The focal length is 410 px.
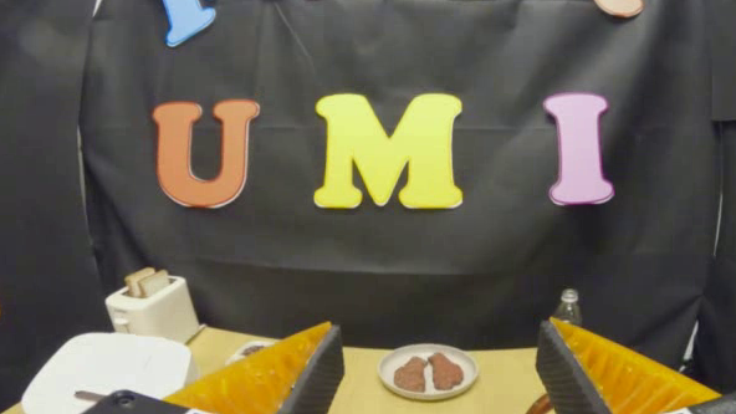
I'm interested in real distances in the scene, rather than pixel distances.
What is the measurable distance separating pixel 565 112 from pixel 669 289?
2.110ft

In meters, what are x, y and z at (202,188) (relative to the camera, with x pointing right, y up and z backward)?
(-0.441, 0.047, -0.992)

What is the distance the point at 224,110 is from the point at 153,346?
68.3 cm

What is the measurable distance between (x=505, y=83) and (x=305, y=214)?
0.63m

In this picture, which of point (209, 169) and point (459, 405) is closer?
point (459, 405)

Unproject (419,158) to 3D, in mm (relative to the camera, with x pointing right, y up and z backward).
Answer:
(125, 134, -967)

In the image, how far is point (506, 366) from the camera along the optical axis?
76.0cm

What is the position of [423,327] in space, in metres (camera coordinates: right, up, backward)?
(0.131, -0.351, -0.971)

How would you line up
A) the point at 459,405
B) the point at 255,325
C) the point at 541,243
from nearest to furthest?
the point at 459,405 < the point at 541,243 < the point at 255,325

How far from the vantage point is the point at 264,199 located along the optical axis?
3.281 ft

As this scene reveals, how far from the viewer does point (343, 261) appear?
99.0cm

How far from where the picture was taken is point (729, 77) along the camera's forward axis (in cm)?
72.1

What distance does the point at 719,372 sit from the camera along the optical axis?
2.266ft

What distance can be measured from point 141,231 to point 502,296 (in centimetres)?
99.5

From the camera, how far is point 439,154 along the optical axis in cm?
96.1

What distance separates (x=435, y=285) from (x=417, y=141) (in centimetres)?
40.7

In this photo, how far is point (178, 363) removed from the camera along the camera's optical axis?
19.89 inches

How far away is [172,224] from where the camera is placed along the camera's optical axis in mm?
1007

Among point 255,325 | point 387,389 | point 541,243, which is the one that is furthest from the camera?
point 255,325

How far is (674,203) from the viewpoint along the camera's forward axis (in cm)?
84.4

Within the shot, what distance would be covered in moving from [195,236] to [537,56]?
3.473 ft

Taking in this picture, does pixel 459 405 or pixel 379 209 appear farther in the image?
pixel 379 209
